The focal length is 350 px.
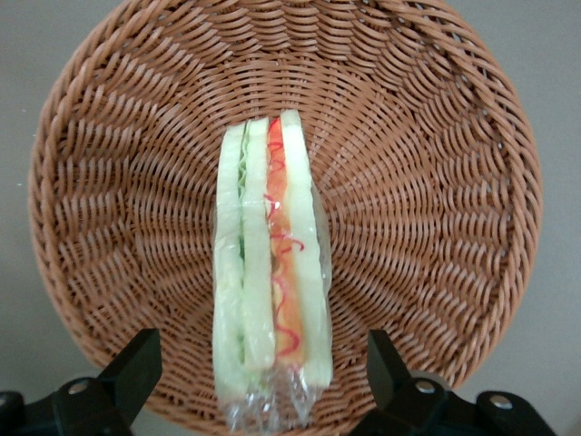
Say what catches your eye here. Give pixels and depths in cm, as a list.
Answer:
- basket [436,182]: 23.7 cm

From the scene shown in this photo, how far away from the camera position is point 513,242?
0.196 m

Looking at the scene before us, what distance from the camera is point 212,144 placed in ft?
0.767

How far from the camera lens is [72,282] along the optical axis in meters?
0.220

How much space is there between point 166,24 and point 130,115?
0.062m

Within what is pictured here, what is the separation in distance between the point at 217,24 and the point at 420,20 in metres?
0.109

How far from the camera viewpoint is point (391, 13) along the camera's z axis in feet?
0.584

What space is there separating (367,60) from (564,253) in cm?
19.9

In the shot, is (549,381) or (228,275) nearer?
(228,275)

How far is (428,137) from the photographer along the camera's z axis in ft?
0.762

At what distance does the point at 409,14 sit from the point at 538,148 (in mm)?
139

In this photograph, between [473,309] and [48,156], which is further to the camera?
[473,309]

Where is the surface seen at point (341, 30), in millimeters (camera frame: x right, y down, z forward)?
(28, -109, 198)

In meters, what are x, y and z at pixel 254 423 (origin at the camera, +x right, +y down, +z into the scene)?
(-0.015, 0.080, 0.140)

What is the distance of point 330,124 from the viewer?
0.229 metres

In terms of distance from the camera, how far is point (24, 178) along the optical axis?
0.252m

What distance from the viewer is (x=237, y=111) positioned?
229 millimetres

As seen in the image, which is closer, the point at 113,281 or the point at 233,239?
the point at 233,239
